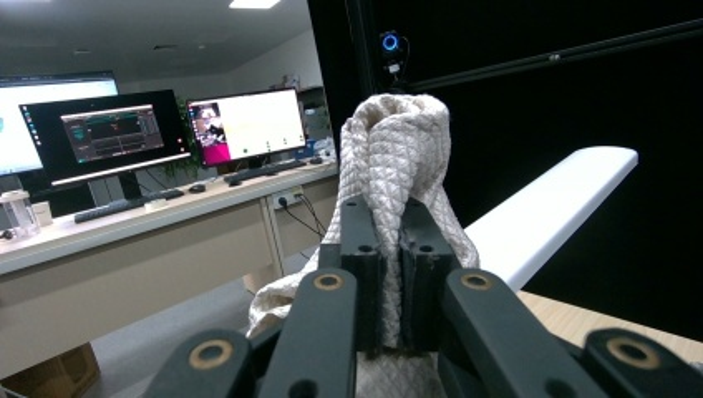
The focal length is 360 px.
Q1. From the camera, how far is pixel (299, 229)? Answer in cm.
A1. about 186.4cm

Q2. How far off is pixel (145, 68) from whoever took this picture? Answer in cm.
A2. about 588.4cm

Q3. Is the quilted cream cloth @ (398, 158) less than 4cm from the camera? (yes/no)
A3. no

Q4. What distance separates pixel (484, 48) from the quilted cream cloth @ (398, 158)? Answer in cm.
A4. about 129.7cm

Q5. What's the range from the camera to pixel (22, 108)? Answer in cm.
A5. about 144.5cm

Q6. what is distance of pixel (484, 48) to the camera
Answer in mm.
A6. about 1213mm

